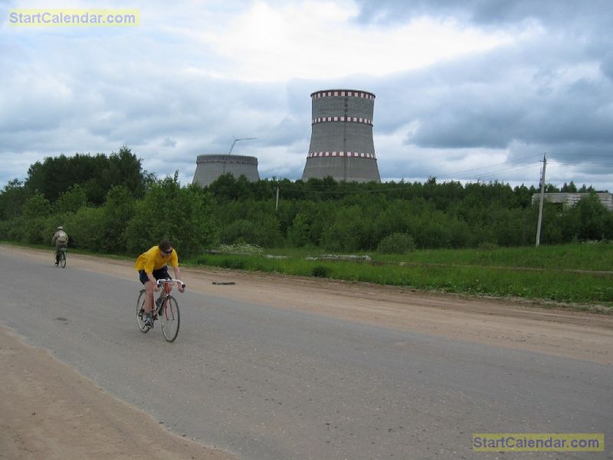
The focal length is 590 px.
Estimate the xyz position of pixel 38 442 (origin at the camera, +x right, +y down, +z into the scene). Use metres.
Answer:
(-2.25, 1.78, 4.93)

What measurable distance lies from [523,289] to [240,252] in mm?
21784

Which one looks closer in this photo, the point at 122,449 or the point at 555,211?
the point at 122,449

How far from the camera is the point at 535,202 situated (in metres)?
47.2

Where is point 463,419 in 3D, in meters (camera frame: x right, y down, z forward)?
(1.39, 1.67, 5.19)

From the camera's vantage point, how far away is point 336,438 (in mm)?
4816

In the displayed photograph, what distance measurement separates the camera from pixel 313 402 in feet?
18.8

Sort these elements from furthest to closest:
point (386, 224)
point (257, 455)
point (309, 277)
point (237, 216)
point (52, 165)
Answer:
point (52, 165)
point (237, 216)
point (386, 224)
point (309, 277)
point (257, 455)

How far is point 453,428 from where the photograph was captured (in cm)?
497

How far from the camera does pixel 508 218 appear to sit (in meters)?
44.8

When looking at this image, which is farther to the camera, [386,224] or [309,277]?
[386,224]

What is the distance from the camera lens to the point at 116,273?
853 inches

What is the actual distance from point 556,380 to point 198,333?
5.34 meters

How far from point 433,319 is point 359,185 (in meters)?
53.5

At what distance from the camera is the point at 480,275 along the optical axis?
18453 millimetres

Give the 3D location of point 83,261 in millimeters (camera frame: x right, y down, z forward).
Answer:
(-11472, 1599, 30297)

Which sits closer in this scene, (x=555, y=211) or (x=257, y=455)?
(x=257, y=455)

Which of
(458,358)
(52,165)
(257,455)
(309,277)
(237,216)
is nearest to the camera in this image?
(257,455)

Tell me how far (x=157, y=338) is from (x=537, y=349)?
5580 millimetres

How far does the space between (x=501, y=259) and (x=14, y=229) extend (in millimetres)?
58589

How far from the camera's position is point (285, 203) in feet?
203

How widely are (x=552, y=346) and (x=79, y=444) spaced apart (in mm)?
6514

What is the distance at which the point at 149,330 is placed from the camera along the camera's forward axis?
9648 mm
